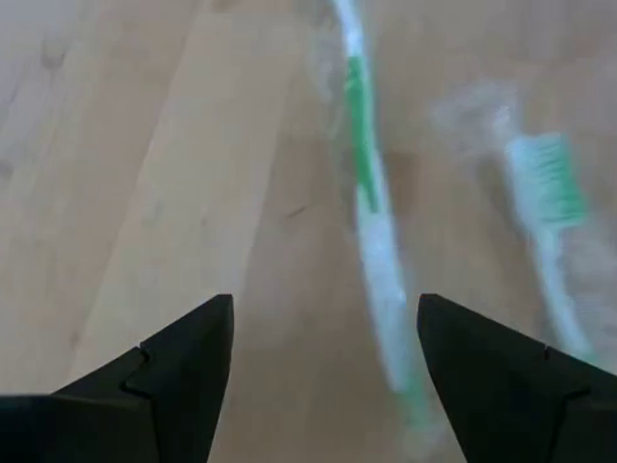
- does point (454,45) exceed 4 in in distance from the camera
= yes
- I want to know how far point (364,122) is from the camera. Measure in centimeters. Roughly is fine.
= 15
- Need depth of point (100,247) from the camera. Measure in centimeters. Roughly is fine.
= 14
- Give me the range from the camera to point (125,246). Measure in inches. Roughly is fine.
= 5
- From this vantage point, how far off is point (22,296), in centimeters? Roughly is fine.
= 13
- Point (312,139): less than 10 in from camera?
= yes
